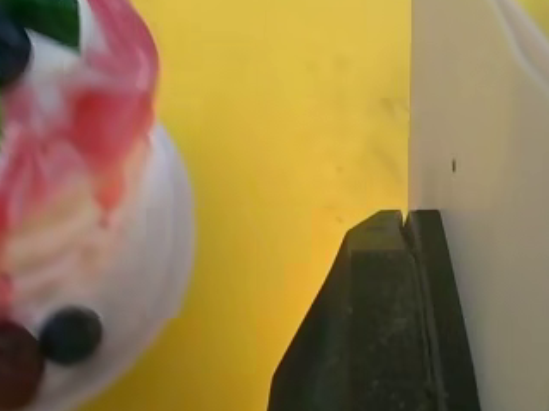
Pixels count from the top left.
In camera coordinates, point (24, 217) has a depth of 0.133 m.
Of the pair point (288, 86) and point (37, 81), the one farther out is point (288, 86).
The depth of point (119, 136) is 0.143 m.
From the viewpoint of this photo, point (135, 239) is 0.182 m away.
